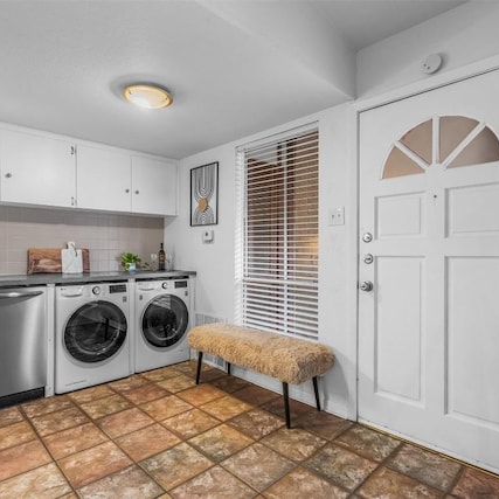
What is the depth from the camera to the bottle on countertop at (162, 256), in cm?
405.9
